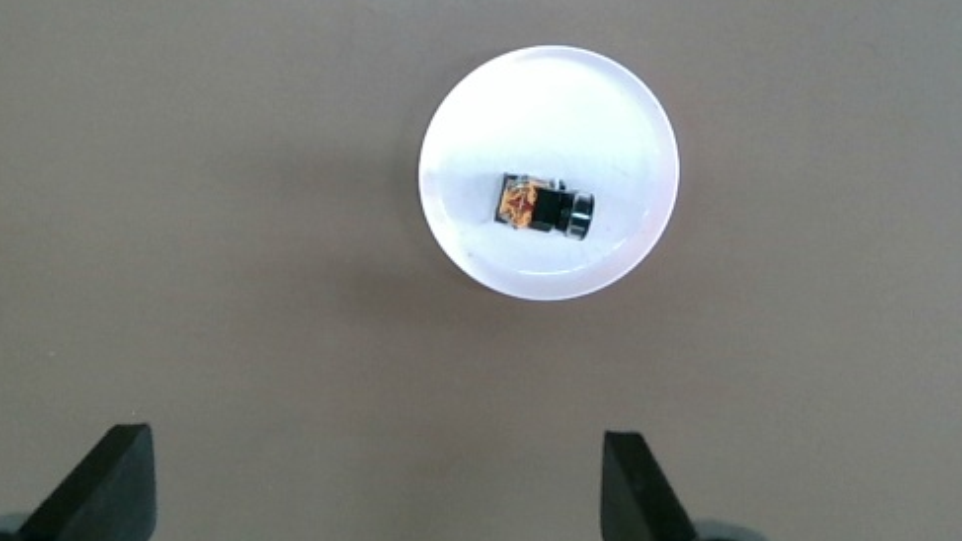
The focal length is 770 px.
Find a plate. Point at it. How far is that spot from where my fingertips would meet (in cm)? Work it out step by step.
Where the fingertips would meet: pixel (385, 449), depth ≈ 16.4 cm
Plate: pixel (560, 113), depth ≈ 54.9 cm
Forward = object depth - fingertip depth = 54.9 - 16.4 = 38.5 cm
Right of the fingertips ≈ 10.0 cm
Down from the fingertips ≈ -10.1 cm
Straight-line distance = √(forward² + right² + down²) = √(38.5² + 10.0² + (-10.1)²) = 41.0 cm
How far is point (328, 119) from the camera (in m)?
0.56
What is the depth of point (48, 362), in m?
0.60
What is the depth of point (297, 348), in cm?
59.2
